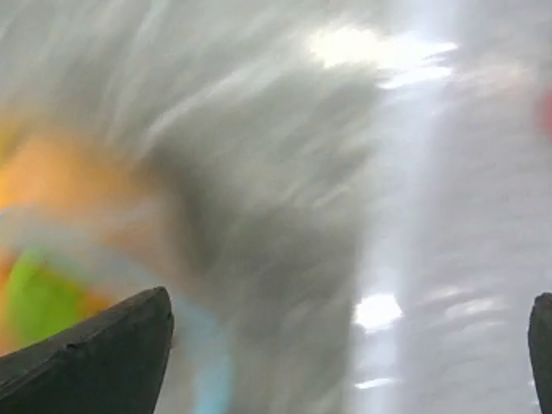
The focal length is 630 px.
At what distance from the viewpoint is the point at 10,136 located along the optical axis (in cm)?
38.3

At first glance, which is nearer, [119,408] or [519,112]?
[119,408]

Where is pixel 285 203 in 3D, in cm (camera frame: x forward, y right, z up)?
(33.8, 0.6, 0.2)

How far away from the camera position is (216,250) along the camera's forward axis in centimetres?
36.5

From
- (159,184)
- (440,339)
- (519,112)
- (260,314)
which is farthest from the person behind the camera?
(159,184)

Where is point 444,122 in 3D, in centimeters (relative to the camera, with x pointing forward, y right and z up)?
(28.6, 7.8, 3.9)

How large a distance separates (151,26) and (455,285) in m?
0.226

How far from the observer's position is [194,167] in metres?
0.369

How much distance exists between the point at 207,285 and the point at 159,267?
0.111 feet

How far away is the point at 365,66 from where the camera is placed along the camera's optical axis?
12.05 inches

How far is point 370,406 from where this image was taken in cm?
32.0

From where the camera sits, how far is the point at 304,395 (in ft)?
1.121

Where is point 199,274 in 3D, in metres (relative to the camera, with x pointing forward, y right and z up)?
(0.374, -0.044, -0.039)

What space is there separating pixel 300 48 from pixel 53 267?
0.599 ft

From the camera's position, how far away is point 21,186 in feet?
1.188

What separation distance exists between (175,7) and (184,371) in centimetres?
21.2

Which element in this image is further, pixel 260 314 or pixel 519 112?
pixel 260 314

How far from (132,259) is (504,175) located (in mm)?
218

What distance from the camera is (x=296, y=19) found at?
324mm

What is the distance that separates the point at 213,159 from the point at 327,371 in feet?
0.436

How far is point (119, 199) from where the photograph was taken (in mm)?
372

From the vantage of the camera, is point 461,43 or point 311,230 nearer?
point 461,43

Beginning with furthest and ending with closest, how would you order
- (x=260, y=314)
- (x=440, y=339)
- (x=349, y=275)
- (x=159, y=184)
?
(x=159, y=184)
(x=260, y=314)
(x=349, y=275)
(x=440, y=339)
